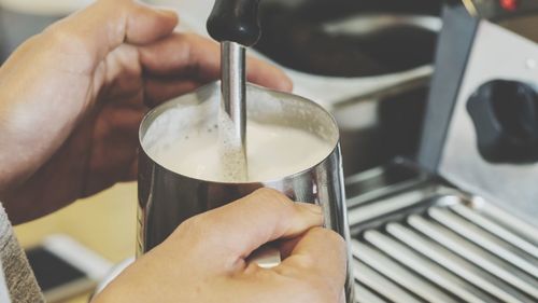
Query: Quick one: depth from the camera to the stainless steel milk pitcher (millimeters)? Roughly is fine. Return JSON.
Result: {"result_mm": 483}
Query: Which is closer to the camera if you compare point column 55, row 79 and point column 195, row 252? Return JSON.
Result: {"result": "point column 195, row 252"}
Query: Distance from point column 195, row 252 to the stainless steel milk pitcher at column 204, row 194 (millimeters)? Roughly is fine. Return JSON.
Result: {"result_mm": 24}
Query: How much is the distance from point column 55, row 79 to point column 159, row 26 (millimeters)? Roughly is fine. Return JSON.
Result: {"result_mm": 66}
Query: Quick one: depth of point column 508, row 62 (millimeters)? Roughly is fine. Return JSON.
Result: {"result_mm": 658}
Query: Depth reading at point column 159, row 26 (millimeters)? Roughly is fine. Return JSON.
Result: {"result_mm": 659}
